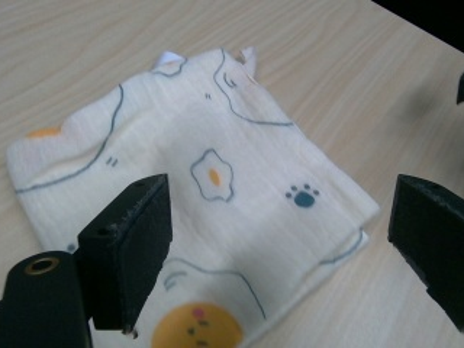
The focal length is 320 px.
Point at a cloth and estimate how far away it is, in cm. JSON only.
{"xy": [271, 210], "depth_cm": 16.4}
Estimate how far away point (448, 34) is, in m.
0.35
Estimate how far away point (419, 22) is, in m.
0.35
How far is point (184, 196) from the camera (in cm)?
15.4
